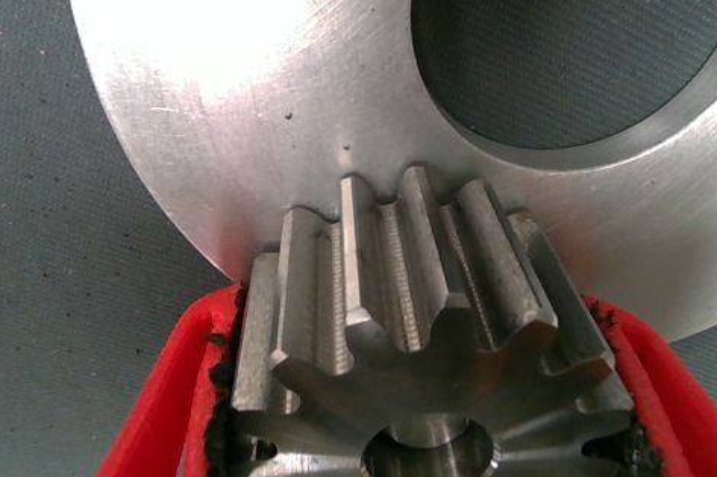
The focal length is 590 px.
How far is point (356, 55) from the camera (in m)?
0.080
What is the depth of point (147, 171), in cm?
8.8
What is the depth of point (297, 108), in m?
0.082
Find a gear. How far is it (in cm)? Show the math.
Pixel: (426, 382)
Endpoints: (241, 346), (607, 346)
Size in the image = 607 - 241 = 366 px
True size ~ 4.5 cm
Distance from the camera = focal length * true size / size in the image = 590 * 4.5 / 366 = 7.3 cm
